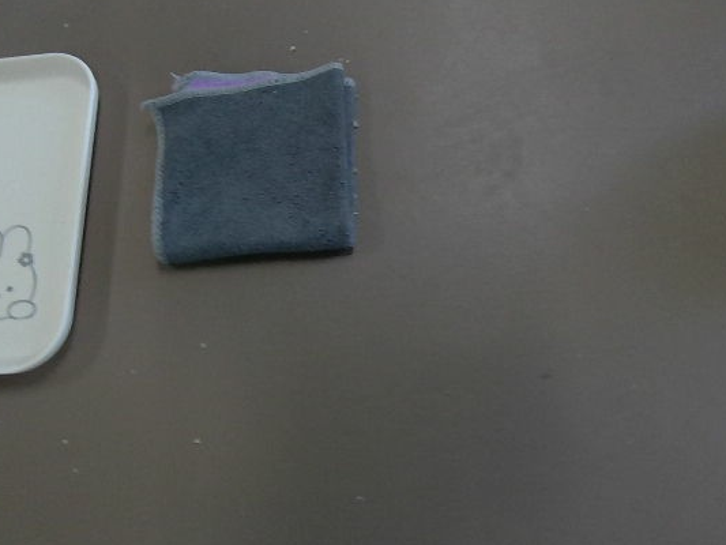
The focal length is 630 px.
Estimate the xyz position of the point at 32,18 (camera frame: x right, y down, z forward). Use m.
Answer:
(-0.242, -0.186, 0.469)

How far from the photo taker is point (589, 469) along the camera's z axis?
1.071ft

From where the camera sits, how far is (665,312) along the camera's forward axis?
1.137 ft

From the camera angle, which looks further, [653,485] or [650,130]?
[650,130]

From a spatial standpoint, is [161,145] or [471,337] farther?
[161,145]

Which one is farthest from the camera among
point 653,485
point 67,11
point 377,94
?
point 67,11

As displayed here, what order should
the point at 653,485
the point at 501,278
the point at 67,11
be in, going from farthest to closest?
the point at 67,11
the point at 501,278
the point at 653,485

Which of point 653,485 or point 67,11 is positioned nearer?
point 653,485

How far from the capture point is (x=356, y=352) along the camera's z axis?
36.2cm

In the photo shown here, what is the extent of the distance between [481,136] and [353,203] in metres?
0.091

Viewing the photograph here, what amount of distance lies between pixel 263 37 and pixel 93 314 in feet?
0.709

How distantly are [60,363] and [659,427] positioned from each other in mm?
346

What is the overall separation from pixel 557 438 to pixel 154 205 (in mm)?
274

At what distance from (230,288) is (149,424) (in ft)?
0.301

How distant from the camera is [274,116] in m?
0.406

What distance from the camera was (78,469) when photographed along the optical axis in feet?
1.190

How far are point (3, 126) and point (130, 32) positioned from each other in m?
0.108

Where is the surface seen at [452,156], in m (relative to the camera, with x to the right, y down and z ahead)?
(0.056, -0.072, 0.392)

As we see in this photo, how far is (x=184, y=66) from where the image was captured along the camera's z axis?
438mm

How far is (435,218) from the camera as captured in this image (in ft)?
1.250

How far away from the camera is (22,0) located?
475 millimetres

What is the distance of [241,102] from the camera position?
0.413 m

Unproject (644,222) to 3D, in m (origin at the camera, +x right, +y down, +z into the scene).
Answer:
(0.164, -0.029, 0.363)
